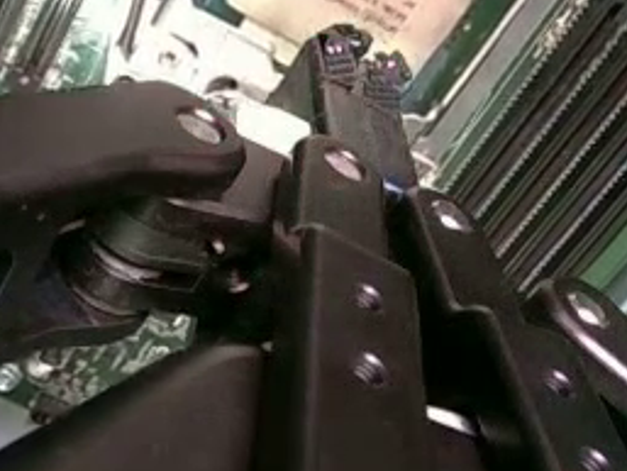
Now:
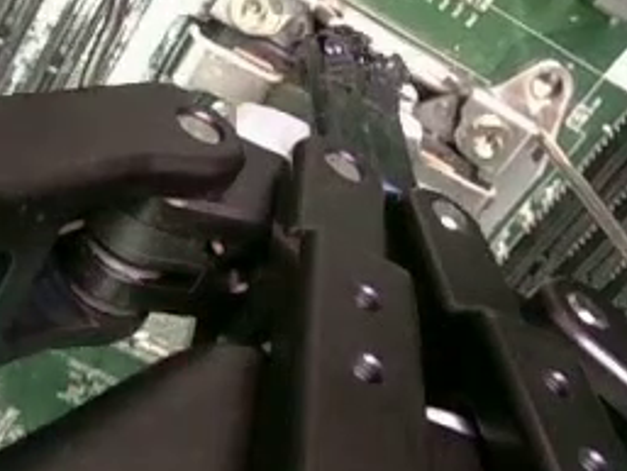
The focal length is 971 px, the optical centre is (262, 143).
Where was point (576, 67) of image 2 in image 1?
out of view
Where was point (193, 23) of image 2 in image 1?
out of view
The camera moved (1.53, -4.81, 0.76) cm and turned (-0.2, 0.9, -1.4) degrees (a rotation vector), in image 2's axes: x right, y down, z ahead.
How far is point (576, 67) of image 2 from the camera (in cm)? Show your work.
Same point in image 1: out of view, so can't triangulate
Depth ≈ 16.6 cm
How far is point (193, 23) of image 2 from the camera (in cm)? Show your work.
Same point in image 1: out of view, so can't triangulate
Depth ≈ 16.1 cm
